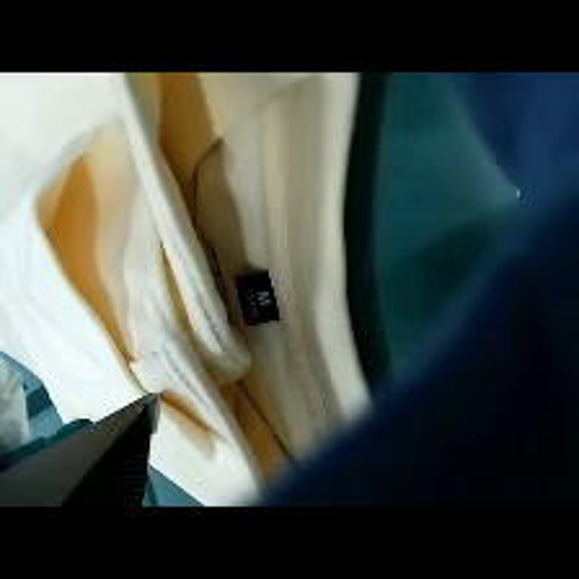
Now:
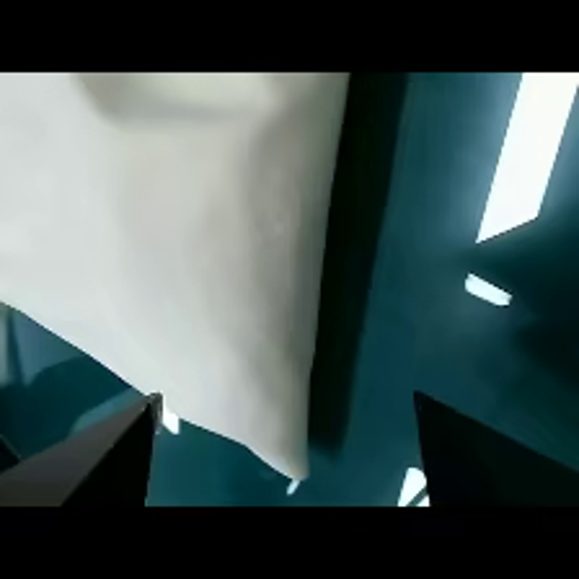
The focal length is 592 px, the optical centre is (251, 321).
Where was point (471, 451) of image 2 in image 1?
on the gripper
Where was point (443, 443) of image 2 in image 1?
on the gripper
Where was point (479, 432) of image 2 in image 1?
on the gripper
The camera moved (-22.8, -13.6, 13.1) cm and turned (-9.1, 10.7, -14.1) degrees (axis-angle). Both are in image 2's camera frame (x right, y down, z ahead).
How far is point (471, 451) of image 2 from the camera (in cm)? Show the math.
Match in image 1: it moves with the camera, so can't triangulate
Depth by eye: about 12.5 cm
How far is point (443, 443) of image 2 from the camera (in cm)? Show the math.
Match in image 1: it moves with the camera, so can't triangulate
Depth by eye: about 14.1 cm
